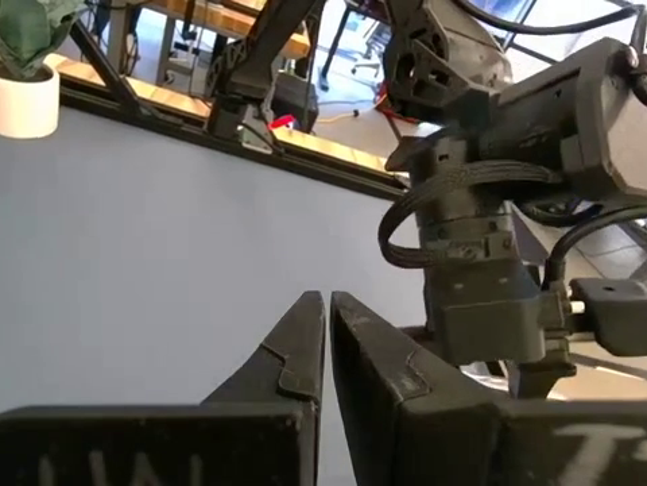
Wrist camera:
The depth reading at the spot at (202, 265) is 48 centimeters.
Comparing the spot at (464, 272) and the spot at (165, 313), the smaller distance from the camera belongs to the spot at (464, 272).
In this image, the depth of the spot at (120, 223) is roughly 48 centimeters.
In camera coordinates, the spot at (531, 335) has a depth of 21 centimeters.
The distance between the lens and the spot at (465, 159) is 26 centimeters.
